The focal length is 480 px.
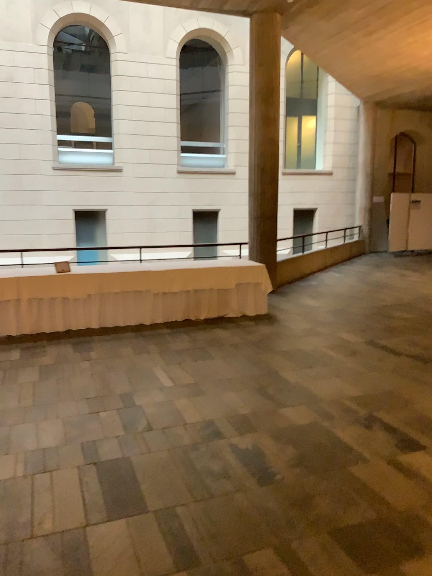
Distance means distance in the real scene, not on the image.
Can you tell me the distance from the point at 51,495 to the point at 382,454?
2012mm

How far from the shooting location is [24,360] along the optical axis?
4941 millimetres

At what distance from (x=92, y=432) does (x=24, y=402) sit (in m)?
0.83

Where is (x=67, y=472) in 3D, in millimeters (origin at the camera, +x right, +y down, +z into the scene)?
(-876, 1132, 2850)

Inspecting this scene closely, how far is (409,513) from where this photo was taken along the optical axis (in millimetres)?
2484

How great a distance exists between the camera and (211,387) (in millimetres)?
4234

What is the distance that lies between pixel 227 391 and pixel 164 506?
1665 millimetres

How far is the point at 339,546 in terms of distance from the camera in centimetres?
223

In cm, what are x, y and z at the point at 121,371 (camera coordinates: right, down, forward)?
(-90, 86, 463)

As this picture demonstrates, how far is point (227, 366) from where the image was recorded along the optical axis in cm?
478

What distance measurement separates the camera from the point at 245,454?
10.0ft

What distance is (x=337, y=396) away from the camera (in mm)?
4031

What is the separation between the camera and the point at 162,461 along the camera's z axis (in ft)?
9.77

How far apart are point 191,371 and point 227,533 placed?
2.37 meters

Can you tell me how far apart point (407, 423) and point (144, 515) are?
208 centimetres

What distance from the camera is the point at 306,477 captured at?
9.20 feet

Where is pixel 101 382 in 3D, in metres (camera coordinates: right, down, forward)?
(-1.02, 0.91, 4.31)
